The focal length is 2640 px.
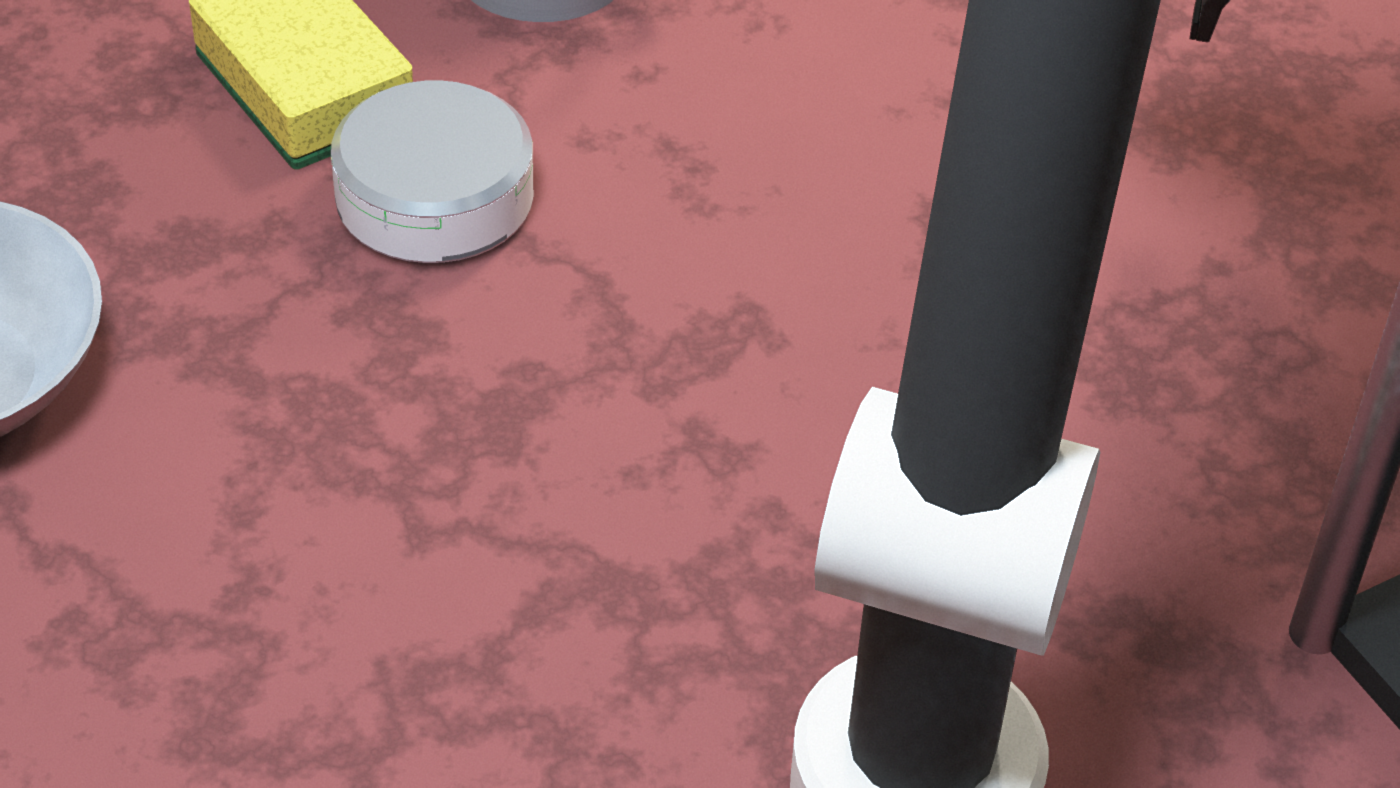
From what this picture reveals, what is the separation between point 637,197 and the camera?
1.146 meters

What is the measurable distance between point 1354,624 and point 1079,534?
0.192 m

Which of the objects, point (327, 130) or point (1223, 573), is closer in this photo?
point (1223, 573)

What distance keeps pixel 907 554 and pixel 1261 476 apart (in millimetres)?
297

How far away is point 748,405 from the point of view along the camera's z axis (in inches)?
41.95

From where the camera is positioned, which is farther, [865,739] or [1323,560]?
[1323,560]

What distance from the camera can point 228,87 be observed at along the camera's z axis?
1.180 meters

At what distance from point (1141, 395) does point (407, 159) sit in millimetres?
320

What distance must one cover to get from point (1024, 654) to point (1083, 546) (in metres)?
0.059

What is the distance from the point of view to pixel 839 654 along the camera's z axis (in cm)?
98.2

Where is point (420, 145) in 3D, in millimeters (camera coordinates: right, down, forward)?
(-118, -105, 1113)

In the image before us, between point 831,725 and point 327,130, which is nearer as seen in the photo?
point 831,725

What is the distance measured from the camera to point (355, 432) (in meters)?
1.049

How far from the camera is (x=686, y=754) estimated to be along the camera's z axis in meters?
0.949

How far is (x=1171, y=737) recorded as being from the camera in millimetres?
961

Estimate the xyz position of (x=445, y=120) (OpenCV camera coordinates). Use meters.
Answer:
(-0.108, -0.116, 1.124)

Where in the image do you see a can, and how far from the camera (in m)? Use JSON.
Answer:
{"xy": [432, 171], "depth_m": 1.102}

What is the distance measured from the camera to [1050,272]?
0.744m
